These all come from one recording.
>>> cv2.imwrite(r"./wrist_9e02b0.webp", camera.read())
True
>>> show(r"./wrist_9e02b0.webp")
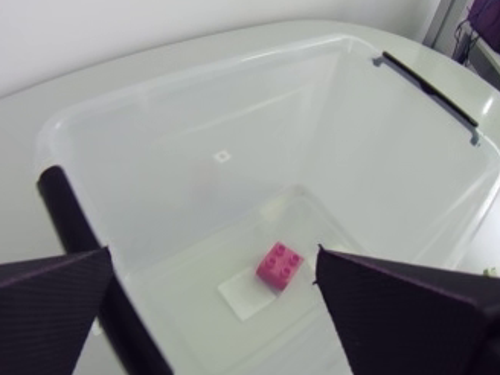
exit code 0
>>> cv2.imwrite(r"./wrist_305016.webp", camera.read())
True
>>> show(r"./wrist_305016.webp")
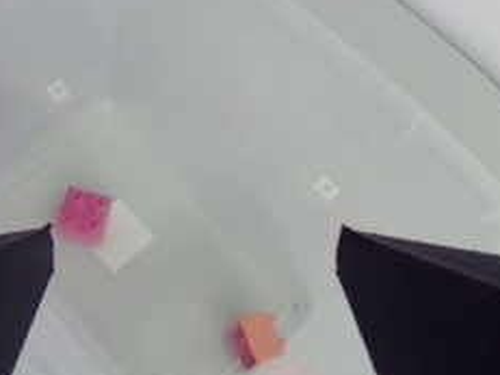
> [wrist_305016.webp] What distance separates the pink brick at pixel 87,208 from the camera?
About 32.3 centimeters from the camera.
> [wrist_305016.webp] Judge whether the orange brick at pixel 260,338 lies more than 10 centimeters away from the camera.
yes
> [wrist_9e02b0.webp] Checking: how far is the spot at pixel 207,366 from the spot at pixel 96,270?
That's roughly 20.8 centimeters.
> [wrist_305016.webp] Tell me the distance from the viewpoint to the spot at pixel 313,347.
The camera is 33.8 centimeters from the spot at pixel 313,347.
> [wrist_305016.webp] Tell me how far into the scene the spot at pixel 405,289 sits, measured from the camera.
Roughly 8.4 centimeters.
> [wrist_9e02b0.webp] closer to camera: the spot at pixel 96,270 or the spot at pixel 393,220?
The spot at pixel 96,270 is closer.
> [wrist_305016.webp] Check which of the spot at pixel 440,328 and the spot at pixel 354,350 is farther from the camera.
I'd go with the spot at pixel 354,350.
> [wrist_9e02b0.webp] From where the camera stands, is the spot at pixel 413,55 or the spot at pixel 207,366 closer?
The spot at pixel 207,366 is in front.
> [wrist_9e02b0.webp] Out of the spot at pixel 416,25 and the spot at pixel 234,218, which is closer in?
Closer: the spot at pixel 234,218
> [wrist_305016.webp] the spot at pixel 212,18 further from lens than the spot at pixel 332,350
no
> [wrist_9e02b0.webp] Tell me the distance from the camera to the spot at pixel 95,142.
Maybe 18.5 centimeters.
